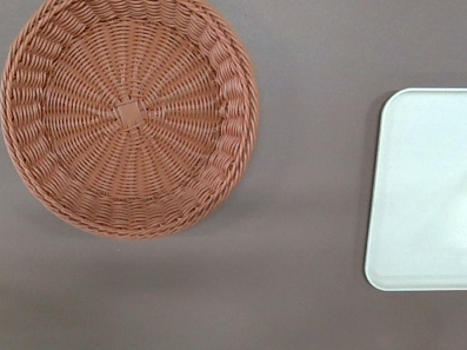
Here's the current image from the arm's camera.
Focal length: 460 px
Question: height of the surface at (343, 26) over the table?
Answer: approx. 0 millimetres

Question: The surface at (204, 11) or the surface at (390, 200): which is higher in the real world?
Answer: the surface at (204, 11)

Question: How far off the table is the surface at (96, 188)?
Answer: approx. 16 millimetres

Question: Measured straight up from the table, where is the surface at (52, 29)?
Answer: approx. 42 millimetres

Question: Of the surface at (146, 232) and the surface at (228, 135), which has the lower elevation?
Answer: the surface at (228, 135)

